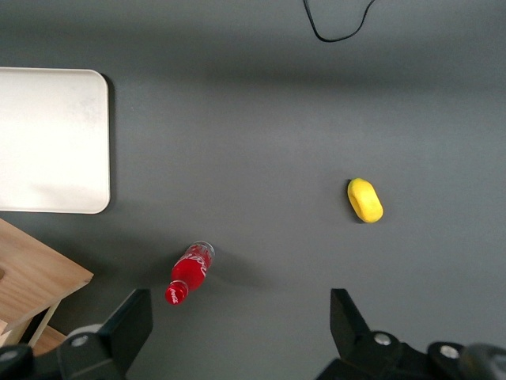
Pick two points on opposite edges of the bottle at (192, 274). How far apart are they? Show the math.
Physical size ≈ 5.0 cm
Edge pixels: (175, 266), (203, 280)
Size in pixels = sqrt((203 - 175)^2 + (280 - 266)^2) = 31 px
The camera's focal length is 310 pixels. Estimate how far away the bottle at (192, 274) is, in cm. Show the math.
Depth = focal length * physical size / size in pixels = 310 * 5.0 / 31 = 50.0 cm
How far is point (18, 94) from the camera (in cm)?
57.1
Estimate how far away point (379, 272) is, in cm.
60.4
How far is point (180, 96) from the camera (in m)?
0.572
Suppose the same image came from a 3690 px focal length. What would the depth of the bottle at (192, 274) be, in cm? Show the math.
Depth = focal length * physical size / size in pixels = 3690 * 5.0 / 31 = 595.2 cm
